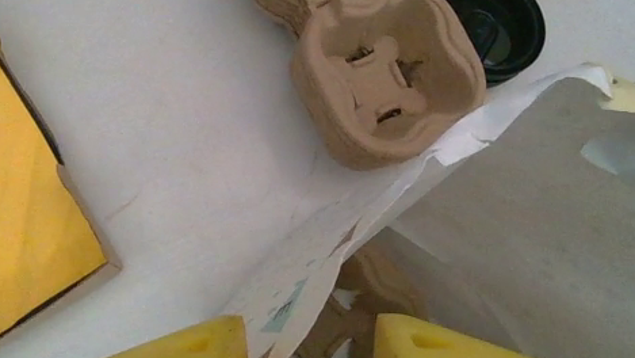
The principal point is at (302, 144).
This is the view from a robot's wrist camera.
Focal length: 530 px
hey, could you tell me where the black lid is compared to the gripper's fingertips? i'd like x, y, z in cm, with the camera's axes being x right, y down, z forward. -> (15.2, -13.7, 32.1)
